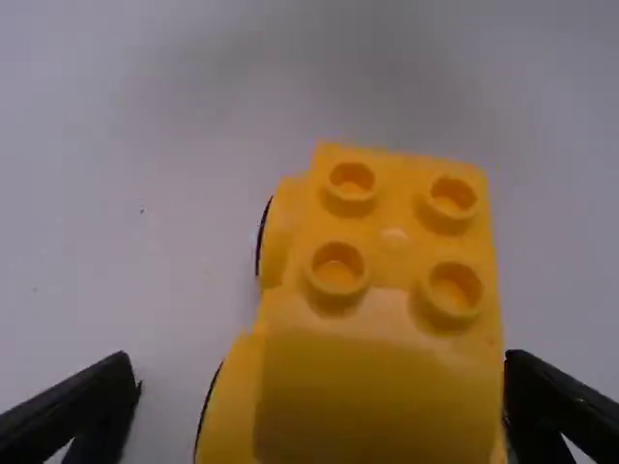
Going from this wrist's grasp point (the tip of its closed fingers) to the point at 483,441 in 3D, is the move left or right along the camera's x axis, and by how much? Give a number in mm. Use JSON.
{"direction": "right", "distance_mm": 27}

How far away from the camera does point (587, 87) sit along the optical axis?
0.596 ft

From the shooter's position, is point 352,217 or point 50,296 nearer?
point 352,217

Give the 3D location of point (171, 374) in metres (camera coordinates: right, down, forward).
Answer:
(-0.040, 0.038, 0.103)

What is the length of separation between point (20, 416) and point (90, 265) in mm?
64

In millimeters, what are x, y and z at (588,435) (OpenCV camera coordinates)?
(47, 35, 65)

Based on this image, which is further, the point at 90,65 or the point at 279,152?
the point at 90,65

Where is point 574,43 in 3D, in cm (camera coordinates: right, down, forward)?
(13.9, -10.4, 20.3)

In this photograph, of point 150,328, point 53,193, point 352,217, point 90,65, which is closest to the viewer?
point 352,217

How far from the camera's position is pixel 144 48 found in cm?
18.3

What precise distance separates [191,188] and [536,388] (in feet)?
0.396

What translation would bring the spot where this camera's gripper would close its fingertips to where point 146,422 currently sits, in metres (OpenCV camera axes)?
(-0.045, 0.014, 0.002)

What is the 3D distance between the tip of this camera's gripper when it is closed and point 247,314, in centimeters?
3.1

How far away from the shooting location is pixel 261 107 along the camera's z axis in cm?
16.3

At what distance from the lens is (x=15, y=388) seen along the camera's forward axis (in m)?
0.100

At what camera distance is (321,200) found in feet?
0.246

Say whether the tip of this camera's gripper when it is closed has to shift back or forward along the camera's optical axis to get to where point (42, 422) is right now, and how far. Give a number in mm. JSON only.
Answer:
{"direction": "back", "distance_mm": 31}

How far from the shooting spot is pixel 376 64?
18.4 cm

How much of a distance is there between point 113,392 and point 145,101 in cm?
12.6

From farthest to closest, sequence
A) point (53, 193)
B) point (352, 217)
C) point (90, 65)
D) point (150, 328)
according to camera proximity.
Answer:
1. point (90, 65)
2. point (53, 193)
3. point (150, 328)
4. point (352, 217)

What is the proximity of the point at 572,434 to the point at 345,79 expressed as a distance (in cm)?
15.7

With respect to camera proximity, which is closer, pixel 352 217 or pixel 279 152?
pixel 352 217

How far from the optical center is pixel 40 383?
0.100m

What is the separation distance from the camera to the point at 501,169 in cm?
15.0

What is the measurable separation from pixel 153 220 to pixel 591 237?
15.5 centimetres

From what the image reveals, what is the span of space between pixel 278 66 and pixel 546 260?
14.2 cm

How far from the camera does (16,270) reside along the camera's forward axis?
118 millimetres
